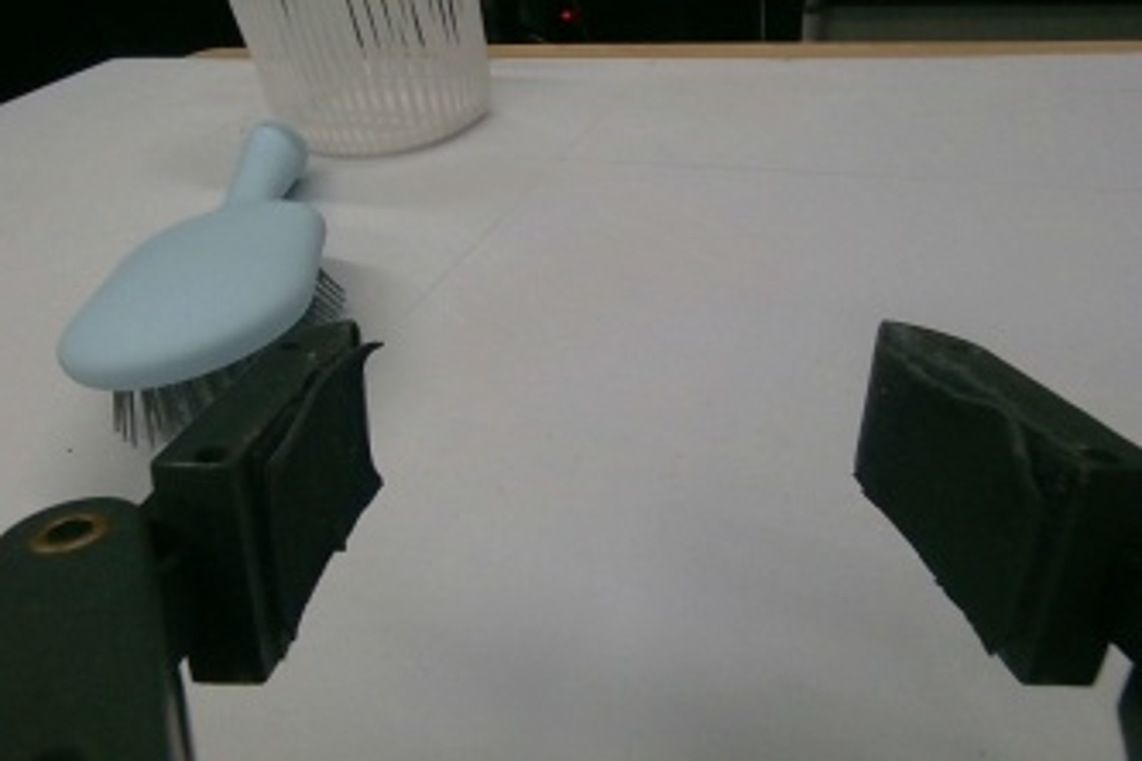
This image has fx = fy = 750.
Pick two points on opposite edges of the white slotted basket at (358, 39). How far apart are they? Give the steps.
True size: about 11.7 cm
Edge pixels: (252, 58), (479, 24)
Apparent size = sqrt((479 - 252)^2 + (58 - 24)^2) = 230 px
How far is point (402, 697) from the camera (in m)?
0.155
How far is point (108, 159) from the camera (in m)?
0.443
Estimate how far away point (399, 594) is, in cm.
17.4
